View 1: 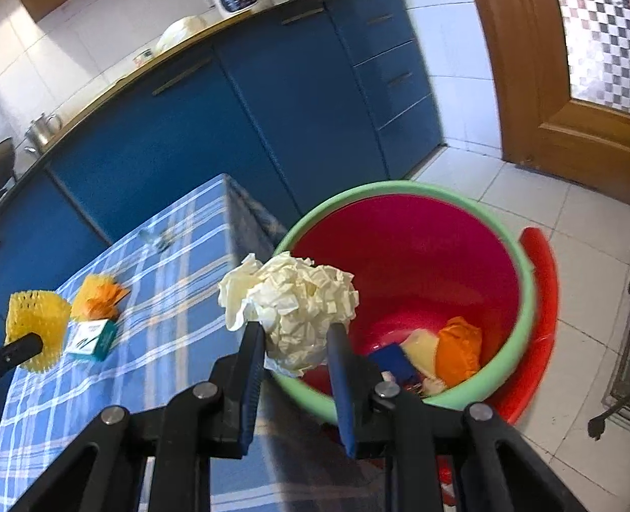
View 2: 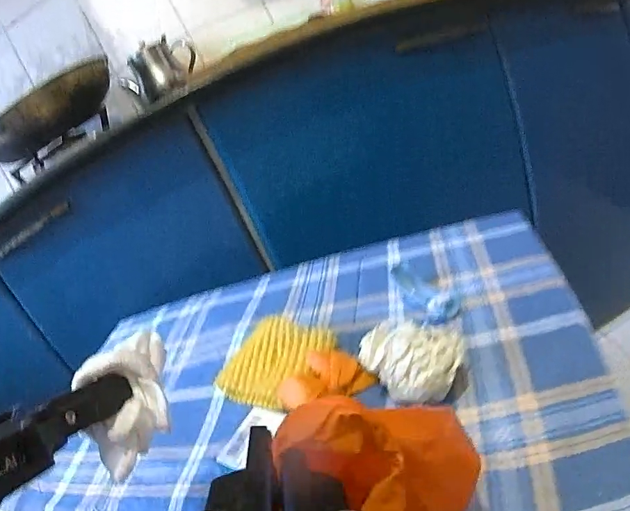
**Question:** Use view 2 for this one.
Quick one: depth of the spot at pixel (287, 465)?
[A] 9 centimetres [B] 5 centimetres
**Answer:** [A] 9 centimetres

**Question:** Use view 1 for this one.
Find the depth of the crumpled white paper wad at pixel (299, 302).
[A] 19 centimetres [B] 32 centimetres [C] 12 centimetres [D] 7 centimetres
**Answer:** [C] 12 centimetres

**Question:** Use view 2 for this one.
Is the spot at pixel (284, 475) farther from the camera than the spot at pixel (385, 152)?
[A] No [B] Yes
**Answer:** [A] No

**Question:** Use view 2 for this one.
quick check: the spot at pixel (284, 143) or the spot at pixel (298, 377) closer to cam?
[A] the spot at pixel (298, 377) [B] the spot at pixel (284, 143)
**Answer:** [A] the spot at pixel (298, 377)

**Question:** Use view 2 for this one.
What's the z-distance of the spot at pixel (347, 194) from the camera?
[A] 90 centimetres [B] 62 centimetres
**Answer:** [B] 62 centimetres

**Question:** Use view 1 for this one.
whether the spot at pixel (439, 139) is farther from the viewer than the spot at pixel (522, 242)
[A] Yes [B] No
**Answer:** [A] Yes

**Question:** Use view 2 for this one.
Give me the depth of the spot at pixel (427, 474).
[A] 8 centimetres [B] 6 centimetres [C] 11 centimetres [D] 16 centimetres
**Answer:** [C] 11 centimetres

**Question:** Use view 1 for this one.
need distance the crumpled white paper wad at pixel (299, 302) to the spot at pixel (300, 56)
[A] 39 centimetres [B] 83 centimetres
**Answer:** [B] 83 centimetres

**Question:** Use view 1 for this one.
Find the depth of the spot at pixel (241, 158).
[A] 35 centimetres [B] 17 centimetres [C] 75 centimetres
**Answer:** [C] 75 centimetres

